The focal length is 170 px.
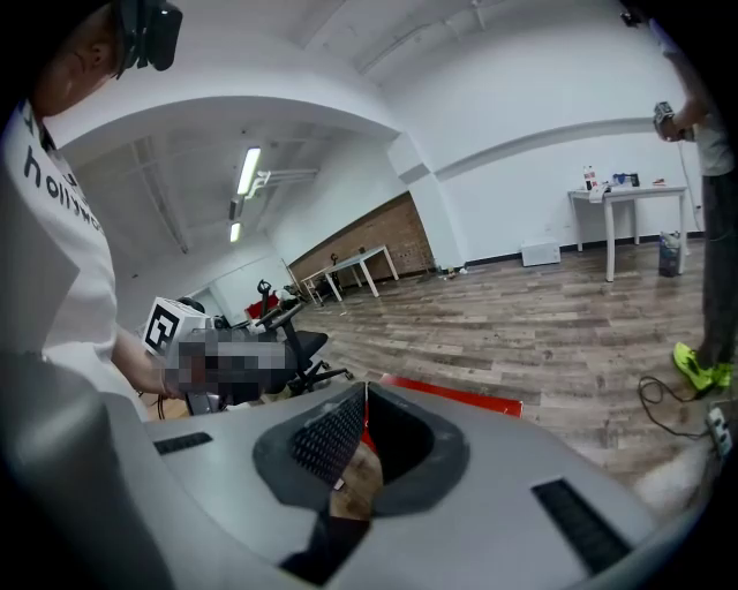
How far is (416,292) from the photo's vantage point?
2468 millimetres

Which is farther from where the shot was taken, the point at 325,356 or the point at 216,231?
the point at 216,231

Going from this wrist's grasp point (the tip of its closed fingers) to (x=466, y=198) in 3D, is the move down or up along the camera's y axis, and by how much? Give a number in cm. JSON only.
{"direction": "up", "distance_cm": 143.9}

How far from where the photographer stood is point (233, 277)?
4.877m

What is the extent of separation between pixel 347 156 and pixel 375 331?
3079 millimetres

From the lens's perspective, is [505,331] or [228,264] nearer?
[505,331]

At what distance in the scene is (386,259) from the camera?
341.9 centimetres

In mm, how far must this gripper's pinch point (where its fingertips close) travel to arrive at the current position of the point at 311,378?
1387

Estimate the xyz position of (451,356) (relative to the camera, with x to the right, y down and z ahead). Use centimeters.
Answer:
(60.0, 40.6, 112.6)

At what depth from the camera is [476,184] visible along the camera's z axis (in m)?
1.848

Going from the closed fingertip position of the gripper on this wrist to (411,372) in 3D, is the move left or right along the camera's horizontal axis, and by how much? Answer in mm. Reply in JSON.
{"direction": "right", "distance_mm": 324}

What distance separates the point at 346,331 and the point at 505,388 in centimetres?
182.6

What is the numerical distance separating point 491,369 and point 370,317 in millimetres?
1620

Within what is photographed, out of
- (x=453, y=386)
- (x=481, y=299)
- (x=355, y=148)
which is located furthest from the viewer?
(x=355, y=148)

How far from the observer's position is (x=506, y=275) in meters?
1.728

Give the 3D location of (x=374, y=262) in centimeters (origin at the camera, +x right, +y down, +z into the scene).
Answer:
(17.0, -78.2, 364.2)

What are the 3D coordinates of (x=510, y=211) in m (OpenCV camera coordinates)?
(1.868, -1.139, 1.745)

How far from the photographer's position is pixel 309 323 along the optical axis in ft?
10.796

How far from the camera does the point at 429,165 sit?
6.557 feet

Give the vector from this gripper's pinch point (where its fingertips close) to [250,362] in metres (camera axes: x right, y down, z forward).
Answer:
(-0.120, 0.017, 0.060)

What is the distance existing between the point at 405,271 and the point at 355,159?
2.256m

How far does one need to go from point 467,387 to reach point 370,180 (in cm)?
317.9

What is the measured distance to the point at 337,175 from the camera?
298.4 centimetres

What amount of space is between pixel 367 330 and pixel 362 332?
6.1 cm

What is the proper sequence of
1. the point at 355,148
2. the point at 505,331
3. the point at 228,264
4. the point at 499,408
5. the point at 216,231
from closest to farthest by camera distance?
the point at 499,408, the point at 505,331, the point at 355,148, the point at 216,231, the point at 228,264

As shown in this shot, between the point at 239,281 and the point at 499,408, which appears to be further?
the point at 239,281

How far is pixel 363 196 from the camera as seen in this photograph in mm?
2915
